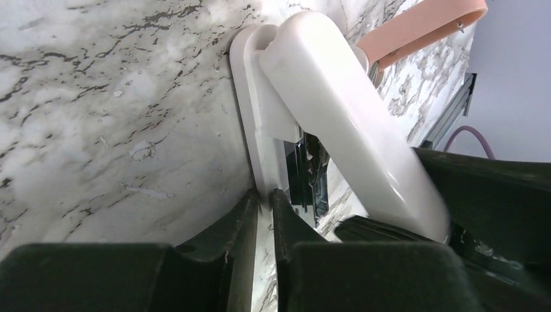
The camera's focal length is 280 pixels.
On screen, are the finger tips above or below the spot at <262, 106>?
below
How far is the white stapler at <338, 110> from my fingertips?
7.0 cm
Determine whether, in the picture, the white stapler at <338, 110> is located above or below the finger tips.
above
